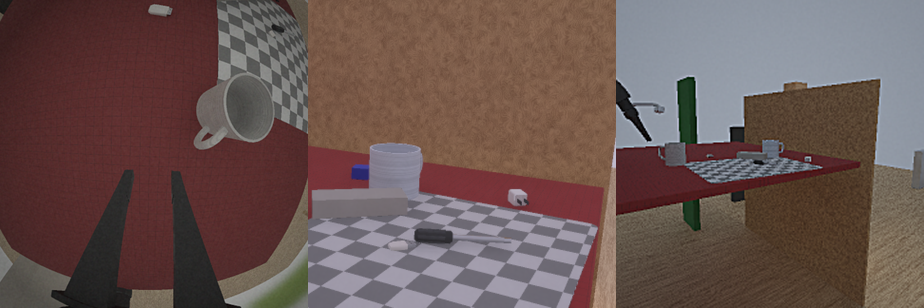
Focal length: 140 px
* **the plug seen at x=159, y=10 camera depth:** 15.9 centimetres
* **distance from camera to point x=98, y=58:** 18.7 centimetres
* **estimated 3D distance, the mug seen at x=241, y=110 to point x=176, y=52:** 14.7 centimetres
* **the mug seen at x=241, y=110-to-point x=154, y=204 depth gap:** 5.0 centimetres
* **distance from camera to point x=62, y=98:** 19.9 centimetres
